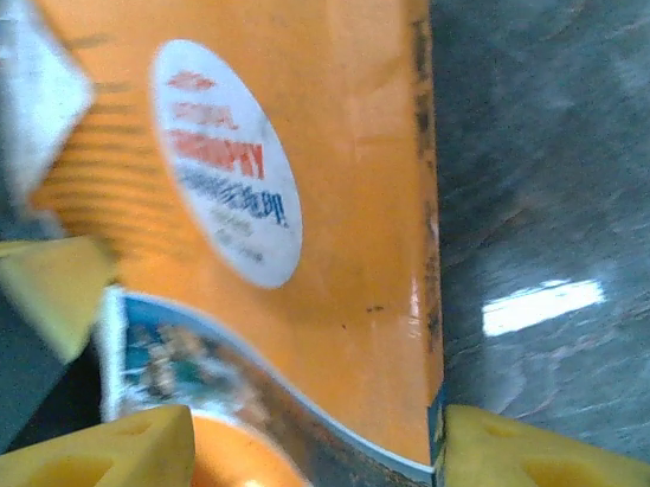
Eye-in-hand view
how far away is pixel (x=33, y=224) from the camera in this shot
18.7 cm
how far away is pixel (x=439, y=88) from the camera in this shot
11.1 cm
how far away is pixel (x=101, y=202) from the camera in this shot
15.4 cm
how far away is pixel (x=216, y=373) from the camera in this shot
15.5 cm
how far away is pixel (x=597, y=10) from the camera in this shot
9.4 cm
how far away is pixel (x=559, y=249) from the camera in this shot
11.5 cm
